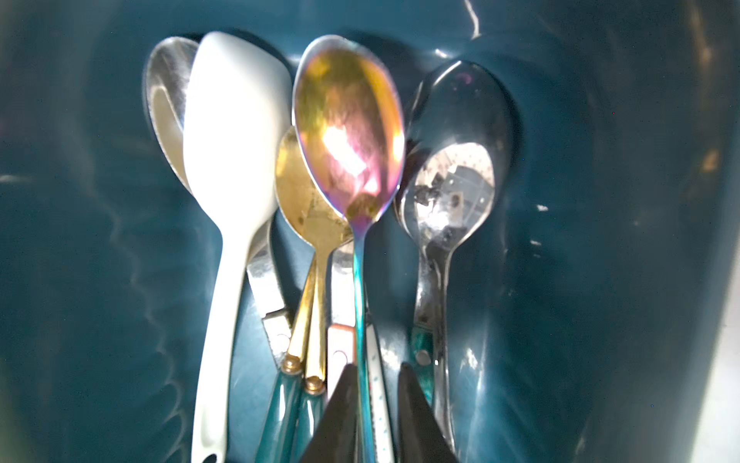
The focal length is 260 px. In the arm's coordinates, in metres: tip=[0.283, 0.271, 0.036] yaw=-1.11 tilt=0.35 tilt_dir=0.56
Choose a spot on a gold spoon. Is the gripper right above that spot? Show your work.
Gold spoon: pixel (308, 212)
Going straight down, the gripper lands at: (370, 374)
Error right in the image ≈ -0.023 m
Error up in the image ≈ 0.056 m
Image right, in the arm's axes = (cos(yaw), sin(yaw)) = (cos(-1.11), sin(-1.11)) = (0.445, -0.896)
Image up, in the arm's axes = (-sin(yaw), cos(yaw)) = (0.896, 0.445)
Move = error right * image right + error up * image up = -0.023 * (0.445, -0.896) + 0.056 * (0.896, 0.445) = (0.040, 0.046) m
New position = tip + move = (0.283, 0.271) + (0.040, 0.046) = (0.323, 0.317) m
Length of the move = sqrt(0.040^2 + 0.046^2) = 0.061 m
Lined up (within 0.02 m)? 0.061 >= 0.02, so no
